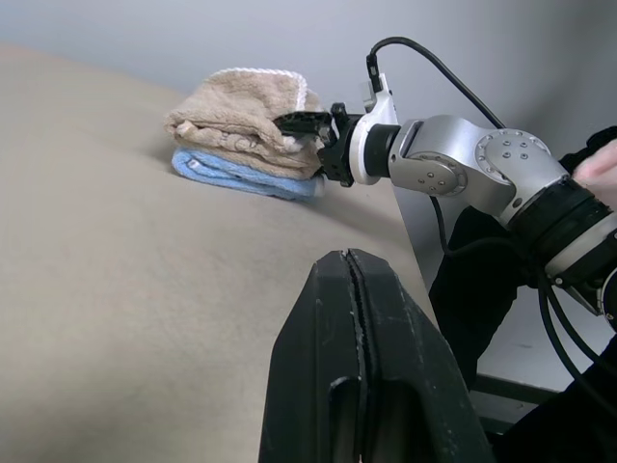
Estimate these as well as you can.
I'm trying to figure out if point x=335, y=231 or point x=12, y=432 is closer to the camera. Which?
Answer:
Of point x=335, y=231 and point x=12, y=432, nearest the camera position is point x=12, y=432.
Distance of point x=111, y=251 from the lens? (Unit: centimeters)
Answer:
The distance from the camera to point x=111, y=251 is 27.6 centimeters.
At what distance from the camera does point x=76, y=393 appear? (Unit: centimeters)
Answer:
Point x=76, y=393 sits 18.2 centimeters from the camera.
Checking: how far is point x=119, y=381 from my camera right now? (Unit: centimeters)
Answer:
The distance from the camera to point x=119, y=381 comes out to 19.2 centimeters.
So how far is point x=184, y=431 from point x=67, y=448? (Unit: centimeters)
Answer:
The straight-line distance between point x=184, y=431 and point x=67, y=448 is 4.8 centimeters.
